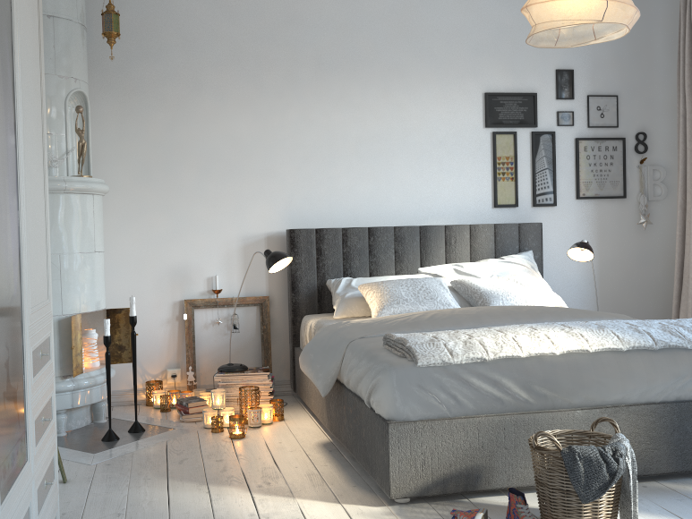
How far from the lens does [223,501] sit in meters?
3.02

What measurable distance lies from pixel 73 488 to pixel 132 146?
2.27 metres

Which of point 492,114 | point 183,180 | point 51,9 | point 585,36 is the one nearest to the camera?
point 585,36

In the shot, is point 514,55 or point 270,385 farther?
point 514,55

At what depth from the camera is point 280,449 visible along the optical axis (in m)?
3.76

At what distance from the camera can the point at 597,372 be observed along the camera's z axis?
3074 millimetres

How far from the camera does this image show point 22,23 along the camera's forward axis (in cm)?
214

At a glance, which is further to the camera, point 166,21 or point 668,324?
point 166,21

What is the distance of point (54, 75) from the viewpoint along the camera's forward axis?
4036mm

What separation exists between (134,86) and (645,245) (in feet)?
11.8

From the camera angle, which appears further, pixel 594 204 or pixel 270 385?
pixel 594 204

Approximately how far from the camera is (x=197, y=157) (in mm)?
4882

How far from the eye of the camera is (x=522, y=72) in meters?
5.36

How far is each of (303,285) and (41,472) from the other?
2.78 metres

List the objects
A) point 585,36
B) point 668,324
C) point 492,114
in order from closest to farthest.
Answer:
point 585,36
point 668,324
point 492,114

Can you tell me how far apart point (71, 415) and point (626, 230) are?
3.81 m

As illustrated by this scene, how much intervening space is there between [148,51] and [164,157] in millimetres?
651

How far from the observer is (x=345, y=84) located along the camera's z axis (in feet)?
16.7

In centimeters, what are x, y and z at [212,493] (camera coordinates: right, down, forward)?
(-53, 92, 312)

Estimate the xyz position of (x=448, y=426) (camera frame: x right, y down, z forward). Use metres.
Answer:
(0.38, 0.62, 2.96)

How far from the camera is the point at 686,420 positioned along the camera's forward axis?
10.5ft

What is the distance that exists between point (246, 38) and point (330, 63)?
0.55 metres

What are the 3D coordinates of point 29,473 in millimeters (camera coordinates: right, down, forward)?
(-815, 552, 2012)
